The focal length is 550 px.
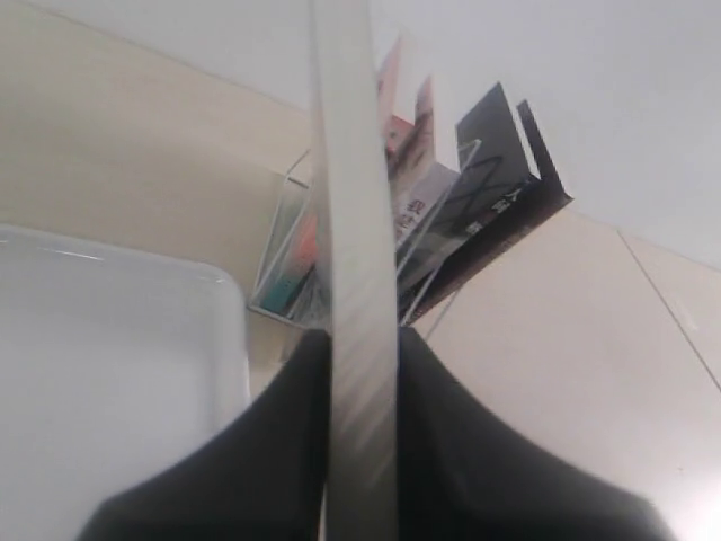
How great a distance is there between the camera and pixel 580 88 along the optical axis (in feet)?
2.49

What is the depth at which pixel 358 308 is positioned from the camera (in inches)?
3.91

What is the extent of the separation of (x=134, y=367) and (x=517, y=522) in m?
0.36

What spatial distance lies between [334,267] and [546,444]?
1.691 feet

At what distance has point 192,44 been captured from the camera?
620mm

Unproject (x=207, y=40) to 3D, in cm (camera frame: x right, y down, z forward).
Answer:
(-16.7, -22.8, 61.9)

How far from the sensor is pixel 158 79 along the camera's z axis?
58.8 centimetres

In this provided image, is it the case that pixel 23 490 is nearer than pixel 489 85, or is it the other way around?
pixel 23 490

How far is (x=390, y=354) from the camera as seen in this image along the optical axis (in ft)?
0.32

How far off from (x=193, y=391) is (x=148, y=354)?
0.131 ft

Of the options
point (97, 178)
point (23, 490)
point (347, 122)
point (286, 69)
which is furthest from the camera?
point (286, 69)

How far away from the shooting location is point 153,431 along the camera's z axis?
1.150 ft

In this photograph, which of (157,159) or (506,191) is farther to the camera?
(157,159)

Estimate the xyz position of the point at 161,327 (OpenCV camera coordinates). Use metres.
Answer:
(-0.142, 0.059, 0.401)

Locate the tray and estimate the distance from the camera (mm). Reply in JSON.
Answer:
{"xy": [101, 371], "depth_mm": 358}

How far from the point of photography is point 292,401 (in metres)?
0.08

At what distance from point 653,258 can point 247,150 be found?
80.1 centimetres

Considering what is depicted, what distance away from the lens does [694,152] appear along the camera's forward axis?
894mm
